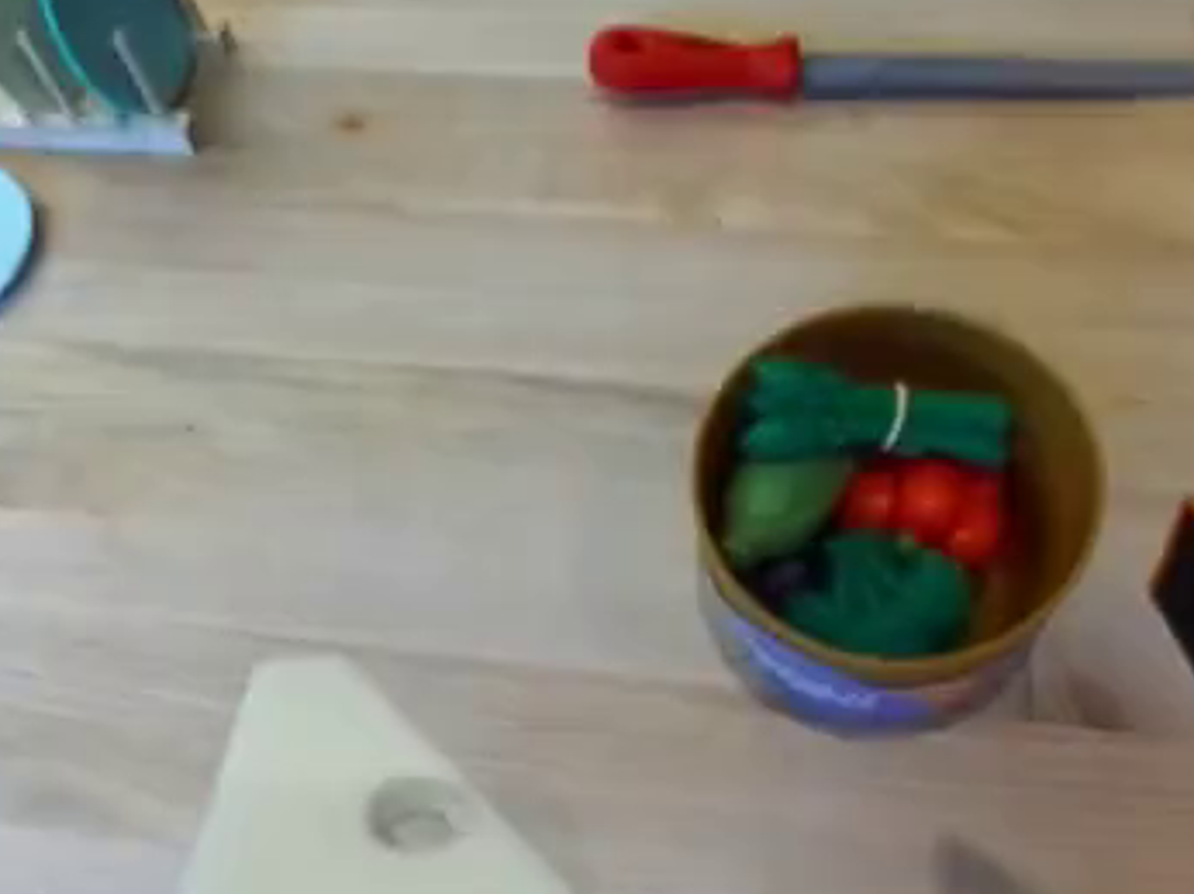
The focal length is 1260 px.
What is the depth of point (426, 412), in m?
0.58
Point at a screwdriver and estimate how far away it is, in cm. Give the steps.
Position in the image: (657, 67)
Endpoints: (591, 62), (1143, 62)
Size in the image = 1143 - 591 = 552 px
Real size: about 27.1 cm
Distance = focal length * real size / size in the image = 1260 * 27.1 / 552 = 61.9 cm
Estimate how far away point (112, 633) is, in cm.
54.2
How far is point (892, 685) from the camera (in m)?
0.41
